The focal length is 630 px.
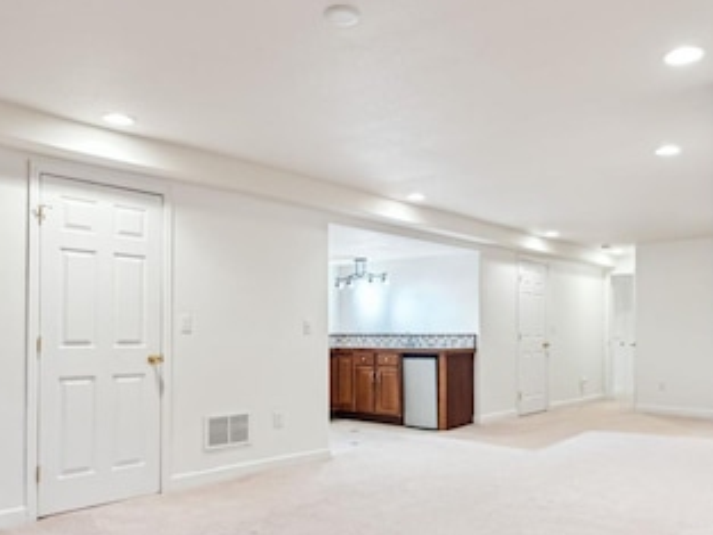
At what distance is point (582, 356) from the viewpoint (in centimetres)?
922

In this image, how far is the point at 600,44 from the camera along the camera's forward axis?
9.00 feet

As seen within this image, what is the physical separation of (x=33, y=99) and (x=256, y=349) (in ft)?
7.15

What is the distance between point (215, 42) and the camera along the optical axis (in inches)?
112

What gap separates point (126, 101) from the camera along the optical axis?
354cm

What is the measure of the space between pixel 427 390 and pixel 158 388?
11.5 feet

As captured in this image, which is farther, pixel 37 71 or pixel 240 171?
pixel 240 171

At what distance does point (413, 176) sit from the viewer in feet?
16.5

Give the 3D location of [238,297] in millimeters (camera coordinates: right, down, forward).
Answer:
(-860, 246, 4774)

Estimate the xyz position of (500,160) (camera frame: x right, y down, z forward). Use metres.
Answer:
(1.04, -0.74, 4.58)

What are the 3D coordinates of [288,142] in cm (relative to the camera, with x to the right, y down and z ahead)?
(-42, -77, 421)

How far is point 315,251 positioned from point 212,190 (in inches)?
40.6

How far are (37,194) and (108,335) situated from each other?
0.91 m

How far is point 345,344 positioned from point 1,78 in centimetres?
594

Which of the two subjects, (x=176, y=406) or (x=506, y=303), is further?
(x=506, y=303)

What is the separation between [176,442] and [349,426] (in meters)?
3.18

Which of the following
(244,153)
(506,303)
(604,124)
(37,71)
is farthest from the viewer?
(506,303)

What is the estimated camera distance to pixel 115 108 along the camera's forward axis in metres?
3.65

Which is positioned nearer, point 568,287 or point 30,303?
point 30,303

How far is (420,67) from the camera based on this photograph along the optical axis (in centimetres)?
302

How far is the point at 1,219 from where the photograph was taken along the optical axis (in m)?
3.73

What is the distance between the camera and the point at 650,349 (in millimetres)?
8030

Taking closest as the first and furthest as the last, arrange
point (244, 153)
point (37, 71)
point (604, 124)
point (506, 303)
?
point (37, 71) < point (604, 124) < point (244, 153) < point (506, 303)
